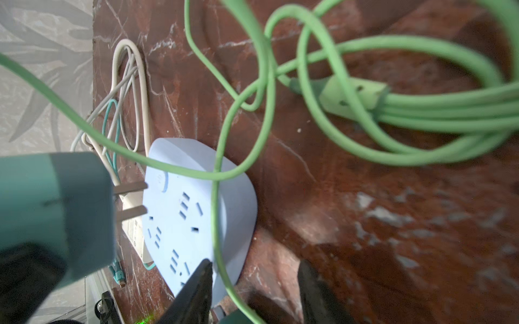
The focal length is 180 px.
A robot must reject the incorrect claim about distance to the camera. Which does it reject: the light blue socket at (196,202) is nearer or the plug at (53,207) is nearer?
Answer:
The light blue socket is nearer
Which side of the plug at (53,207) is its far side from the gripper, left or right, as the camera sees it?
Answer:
Left
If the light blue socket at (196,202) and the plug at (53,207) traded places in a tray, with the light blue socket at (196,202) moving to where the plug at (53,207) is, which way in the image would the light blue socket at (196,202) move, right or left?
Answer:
Left
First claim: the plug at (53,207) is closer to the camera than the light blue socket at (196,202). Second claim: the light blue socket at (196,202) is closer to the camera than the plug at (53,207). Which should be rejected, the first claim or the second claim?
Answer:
The second claim
